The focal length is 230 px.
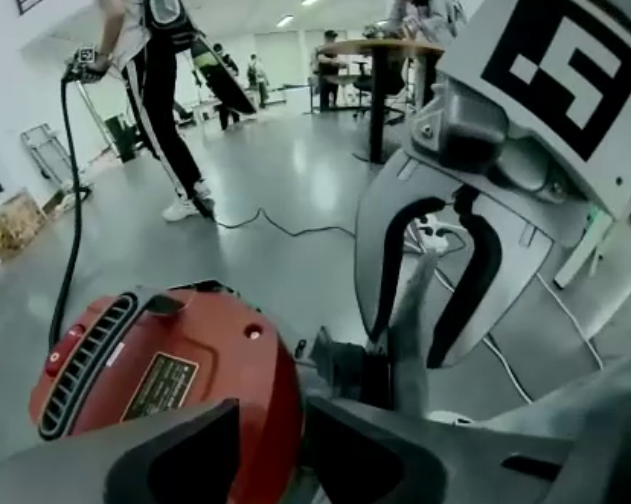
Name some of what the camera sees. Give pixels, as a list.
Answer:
- red canister vacuum cleaner (166, 373)
- black fitting (343, 363)
- black hose (78, 212)

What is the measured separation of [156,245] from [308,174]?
1.012 meters

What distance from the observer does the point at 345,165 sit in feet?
5.319

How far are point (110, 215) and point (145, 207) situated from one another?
0.299m

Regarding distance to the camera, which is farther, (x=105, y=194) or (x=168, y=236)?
(x=105, y=194)

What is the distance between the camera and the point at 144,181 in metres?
1.604

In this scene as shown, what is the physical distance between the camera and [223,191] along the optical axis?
1342 mm

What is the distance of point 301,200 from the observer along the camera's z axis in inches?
48.55

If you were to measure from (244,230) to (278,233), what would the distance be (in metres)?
0.161

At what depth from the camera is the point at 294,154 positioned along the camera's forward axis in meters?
1.807

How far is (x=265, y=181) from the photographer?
142.0 centimetres

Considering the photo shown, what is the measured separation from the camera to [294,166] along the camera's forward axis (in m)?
1.599

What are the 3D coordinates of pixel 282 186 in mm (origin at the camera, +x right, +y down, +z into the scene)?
(-188, -395, 1361)

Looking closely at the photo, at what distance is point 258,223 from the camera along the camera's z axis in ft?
3.520

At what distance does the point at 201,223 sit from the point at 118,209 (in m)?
0.833

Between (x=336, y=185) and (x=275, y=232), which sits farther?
(x=336, y=185)

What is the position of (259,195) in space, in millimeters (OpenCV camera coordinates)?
(-308, -327, 1281)
